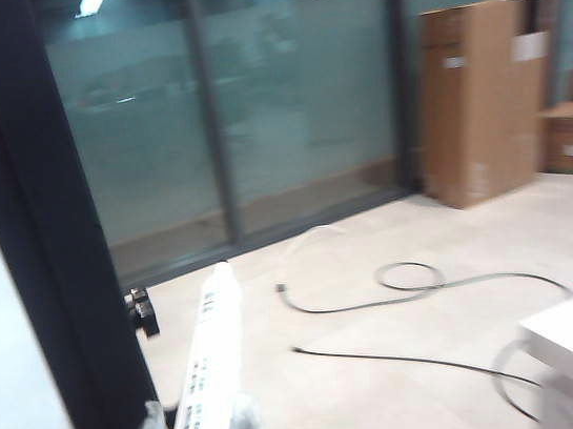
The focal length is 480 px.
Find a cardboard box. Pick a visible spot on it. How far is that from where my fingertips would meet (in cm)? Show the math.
Where the fingertips would meet: pixel (197, 422), depth: about 9.6 cm
Cardboard box: pixel (484, 96), depth: about 230.2 cm
Forward = object depth - fingertip depth = 230.2 - 9.6 = 220.6 cm
Right of the fingertips: about 116.6 cm
Down from the fingertips: about -70.8 cm
Straight-line distance = sqrt(forward^2 + right^2 + down^2) = sqrt(220.6^2 + 116.6^2 + (-70.8)^2) = 259.4 cm
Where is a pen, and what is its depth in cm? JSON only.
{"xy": [207, 373], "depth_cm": 11.7}
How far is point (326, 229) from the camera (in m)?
2.620
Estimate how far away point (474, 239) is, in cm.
218.8
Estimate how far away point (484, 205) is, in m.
2.533
